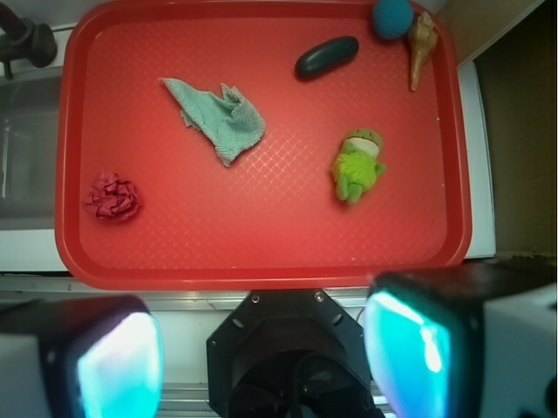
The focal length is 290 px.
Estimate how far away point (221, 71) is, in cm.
28.8
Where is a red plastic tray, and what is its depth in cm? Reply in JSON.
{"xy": [261, 257], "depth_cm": 27.8}
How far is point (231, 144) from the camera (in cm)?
27.4
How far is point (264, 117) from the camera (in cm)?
28.6
